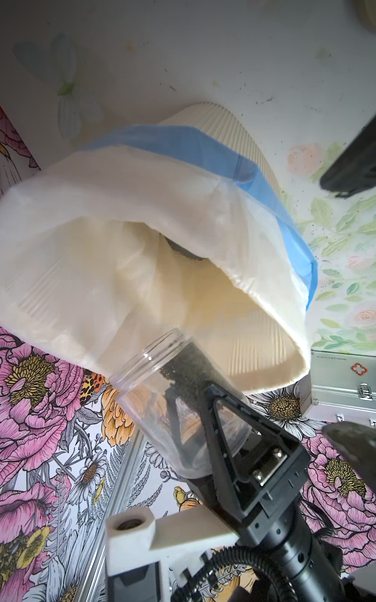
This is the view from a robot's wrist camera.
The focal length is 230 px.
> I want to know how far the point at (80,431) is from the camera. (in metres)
0.552
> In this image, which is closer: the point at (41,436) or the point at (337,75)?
point at (337,75)
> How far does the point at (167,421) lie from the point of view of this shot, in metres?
0.187
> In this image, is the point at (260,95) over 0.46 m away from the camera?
no
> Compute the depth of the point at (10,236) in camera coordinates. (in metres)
0.142
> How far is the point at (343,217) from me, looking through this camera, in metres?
0.376
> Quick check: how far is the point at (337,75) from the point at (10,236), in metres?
0.360
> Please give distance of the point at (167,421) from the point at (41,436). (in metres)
0.410
